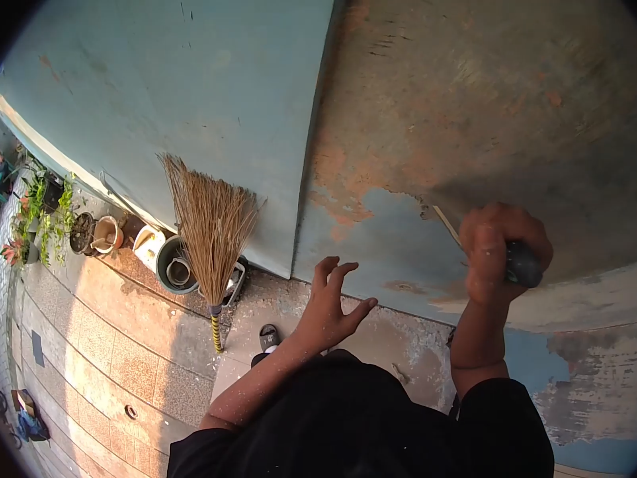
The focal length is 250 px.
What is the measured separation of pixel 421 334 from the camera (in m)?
1.498

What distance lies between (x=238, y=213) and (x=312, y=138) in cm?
27.7

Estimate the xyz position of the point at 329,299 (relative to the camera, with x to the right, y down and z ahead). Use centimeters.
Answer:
(1.5, 9.1, 35.8)

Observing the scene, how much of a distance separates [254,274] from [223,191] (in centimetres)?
105.0

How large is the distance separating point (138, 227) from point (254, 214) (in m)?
1.494

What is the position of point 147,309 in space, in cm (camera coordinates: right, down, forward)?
(-110.7, 44.6, 125.0)

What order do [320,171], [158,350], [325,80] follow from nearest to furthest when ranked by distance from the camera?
[325,80], [320,171], [158,350]

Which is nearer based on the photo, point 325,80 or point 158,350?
point 325,80

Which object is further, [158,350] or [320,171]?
[158,350]

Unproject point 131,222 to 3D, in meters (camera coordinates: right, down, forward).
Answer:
(-1.374, -0.126, 1.405)

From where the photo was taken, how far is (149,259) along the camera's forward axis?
4.444ft

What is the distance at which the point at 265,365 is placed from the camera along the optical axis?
34.5 cm

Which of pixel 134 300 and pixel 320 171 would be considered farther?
pixel 134 300

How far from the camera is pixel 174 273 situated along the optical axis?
4.080 ft

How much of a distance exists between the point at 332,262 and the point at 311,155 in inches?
7.56

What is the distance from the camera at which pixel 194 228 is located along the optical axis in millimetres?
603

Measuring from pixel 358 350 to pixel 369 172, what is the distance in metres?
1.362

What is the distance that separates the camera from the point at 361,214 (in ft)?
1.444

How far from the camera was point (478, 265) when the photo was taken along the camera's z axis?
13.2 cm

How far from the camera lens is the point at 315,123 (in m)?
0.260

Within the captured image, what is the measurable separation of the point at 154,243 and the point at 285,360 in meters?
1.480

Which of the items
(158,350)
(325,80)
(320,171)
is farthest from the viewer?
(158,350)

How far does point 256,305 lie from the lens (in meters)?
1.391
